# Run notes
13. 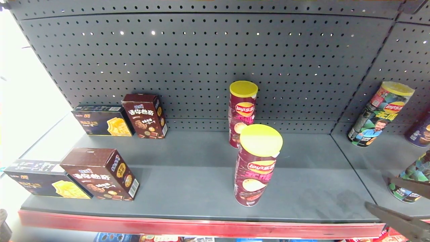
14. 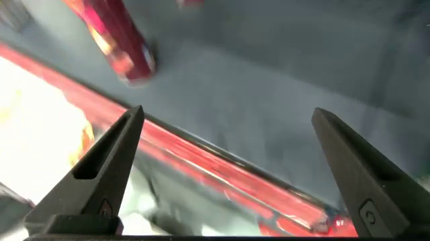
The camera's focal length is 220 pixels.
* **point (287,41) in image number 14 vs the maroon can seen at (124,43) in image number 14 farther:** point (287,41) in image number 14
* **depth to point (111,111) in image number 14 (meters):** 0.334
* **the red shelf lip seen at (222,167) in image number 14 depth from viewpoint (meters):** 0.287
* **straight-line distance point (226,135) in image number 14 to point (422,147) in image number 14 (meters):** 0.236
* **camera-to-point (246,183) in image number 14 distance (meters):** 0.281
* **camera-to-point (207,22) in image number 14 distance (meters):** 0.383
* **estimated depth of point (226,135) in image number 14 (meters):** 0.293
